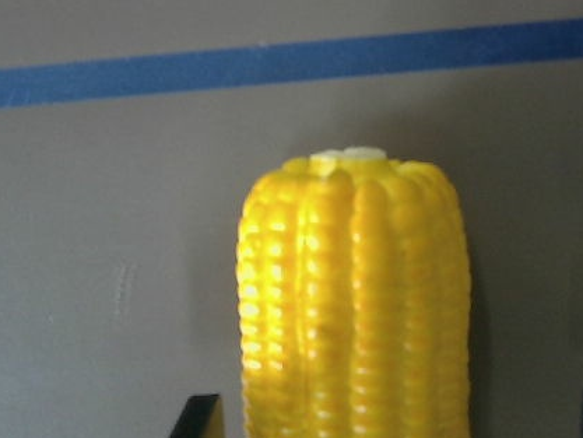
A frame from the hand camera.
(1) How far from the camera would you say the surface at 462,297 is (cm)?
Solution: Approximately 13.1 centimetres.
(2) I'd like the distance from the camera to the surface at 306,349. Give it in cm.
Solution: Approximately 12.6 centimetres.
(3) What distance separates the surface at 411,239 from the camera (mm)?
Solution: Approximately 121 millimetres.
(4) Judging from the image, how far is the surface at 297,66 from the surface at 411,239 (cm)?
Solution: Approximately 6.1 centimetres.
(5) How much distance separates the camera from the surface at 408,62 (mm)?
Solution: Approximately 156 millimetres.
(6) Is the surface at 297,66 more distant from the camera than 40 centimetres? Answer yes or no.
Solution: No.
